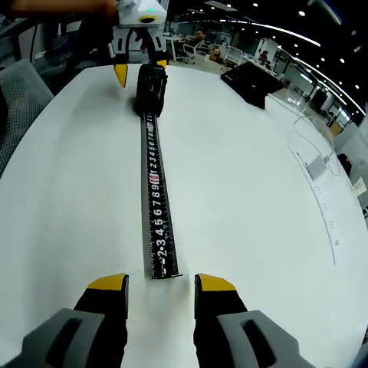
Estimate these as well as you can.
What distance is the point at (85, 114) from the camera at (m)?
Roughly 0.239 m.
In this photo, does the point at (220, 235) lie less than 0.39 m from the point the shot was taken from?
Yes
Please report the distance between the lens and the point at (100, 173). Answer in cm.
Close to 17.6 cm.
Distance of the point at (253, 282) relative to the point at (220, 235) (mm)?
About 71 mm apart.
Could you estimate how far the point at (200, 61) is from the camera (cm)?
The point at (200, 61) sits about 357.5 cm away.
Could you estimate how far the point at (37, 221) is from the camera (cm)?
The depth is 12.0 cm.
